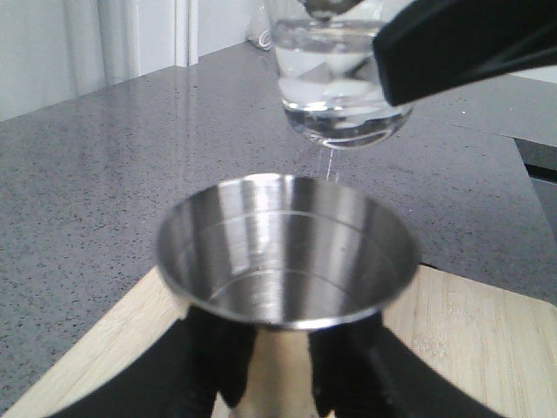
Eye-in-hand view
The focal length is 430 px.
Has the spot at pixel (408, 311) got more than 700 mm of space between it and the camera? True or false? false
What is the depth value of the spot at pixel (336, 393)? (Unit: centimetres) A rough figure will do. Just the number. 9
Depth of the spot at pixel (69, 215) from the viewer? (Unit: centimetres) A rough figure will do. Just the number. 37
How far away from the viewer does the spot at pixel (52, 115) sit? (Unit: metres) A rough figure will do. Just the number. 0.56
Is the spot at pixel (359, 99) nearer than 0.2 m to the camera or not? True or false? true
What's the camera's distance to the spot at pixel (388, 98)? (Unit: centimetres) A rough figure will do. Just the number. 11
